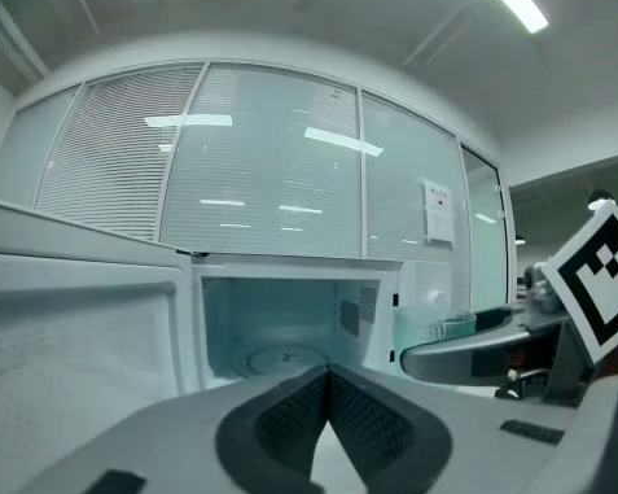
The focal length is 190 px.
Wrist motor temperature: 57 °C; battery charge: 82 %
### I'd like to know the distance between the spot at [476, 270] and the spot at [240, 358]. I need it in inches.
73.7 in

### Please identify which of the spot at [261, 234] and the open microwave at [286, 323] is nearest the camera.
the open microwave at [286, 323]

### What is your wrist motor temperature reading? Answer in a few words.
57 °C

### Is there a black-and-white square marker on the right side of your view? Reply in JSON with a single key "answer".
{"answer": "yes"}

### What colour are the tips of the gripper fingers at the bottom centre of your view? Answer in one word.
Black

### What's the spatial distance between the spot at [327, 435] and the open microwave at [286, 323] (inches)?
13.4 in

### How much distance separates the camera from the spot at [240, 358] (inches)?
14.2 in

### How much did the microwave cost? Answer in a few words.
Can't tell from the photo.

